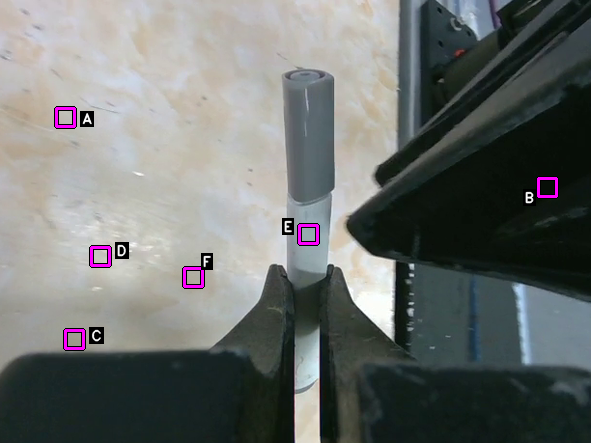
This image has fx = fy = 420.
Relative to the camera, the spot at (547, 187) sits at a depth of 7.8 centimeters.
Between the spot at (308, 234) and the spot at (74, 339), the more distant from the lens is the spot at (74, 339).
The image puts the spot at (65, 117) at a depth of 17.9 centimeters.
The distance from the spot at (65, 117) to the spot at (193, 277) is 8.7 centimeters.
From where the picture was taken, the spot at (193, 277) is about 19.0 centimeters away.
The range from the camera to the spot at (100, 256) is 17.2 centimeters.
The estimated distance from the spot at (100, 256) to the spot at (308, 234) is 10.2 centimeters.
